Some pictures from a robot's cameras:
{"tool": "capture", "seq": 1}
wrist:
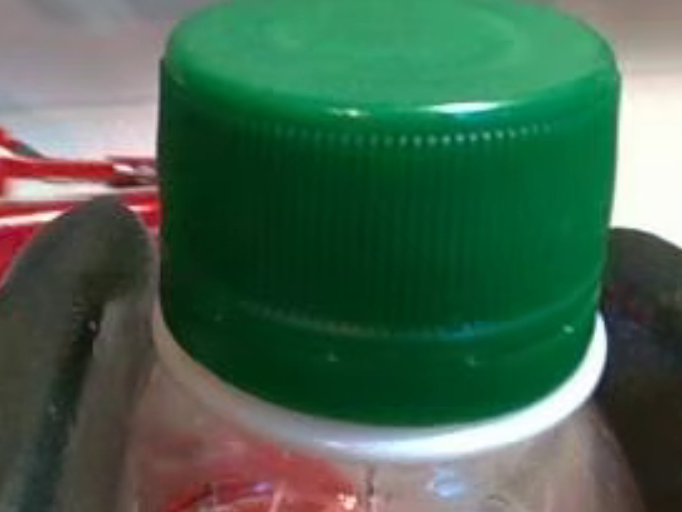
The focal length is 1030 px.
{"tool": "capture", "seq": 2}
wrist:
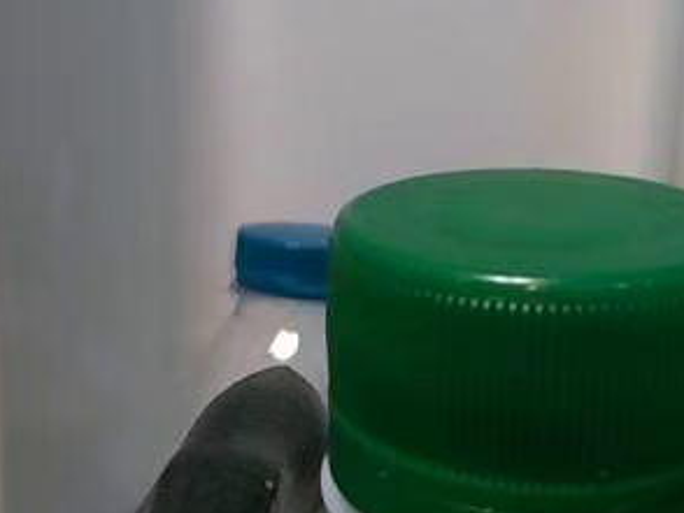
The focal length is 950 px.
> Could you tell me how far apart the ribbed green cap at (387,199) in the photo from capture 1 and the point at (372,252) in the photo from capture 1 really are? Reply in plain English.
Looks like 0.3 cm.
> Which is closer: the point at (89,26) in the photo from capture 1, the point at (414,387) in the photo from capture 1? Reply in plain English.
That's the point at (414,387) in the photo from capture 1.
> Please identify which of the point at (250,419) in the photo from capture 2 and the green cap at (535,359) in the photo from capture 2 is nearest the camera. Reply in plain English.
Going with the green cap at (535,359) in the photo from capture 2.
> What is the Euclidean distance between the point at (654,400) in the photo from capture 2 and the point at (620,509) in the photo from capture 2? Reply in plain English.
Best guess: 0.8 cm.
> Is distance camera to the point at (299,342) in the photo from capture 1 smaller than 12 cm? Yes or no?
Yes
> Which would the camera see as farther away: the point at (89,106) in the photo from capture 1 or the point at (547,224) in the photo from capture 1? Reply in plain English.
Farther: the point at (89,106) in the photo from capture 1
